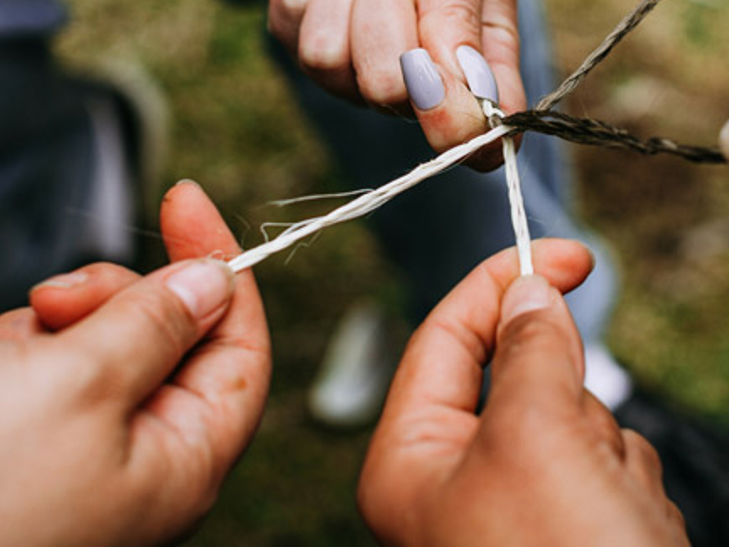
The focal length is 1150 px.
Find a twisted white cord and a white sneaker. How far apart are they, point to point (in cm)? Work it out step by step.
Twisted white cord: pixel (375, 200), depth ≈ 40.3 cm
White sneaker: pixel (355, 368), depth ≈ 70.8 cm
Difference across the image ≈ 13.2 cm
Depth difference = 70.8 − 40.3 = 30.5 cm
Straight-line distance = √(difference across the image² + depth difference²) = √(13.2² + 30.5²) = 33.2 cm
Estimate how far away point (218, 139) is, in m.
0.822
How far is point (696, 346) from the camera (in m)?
0.725
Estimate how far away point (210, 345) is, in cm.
36.5
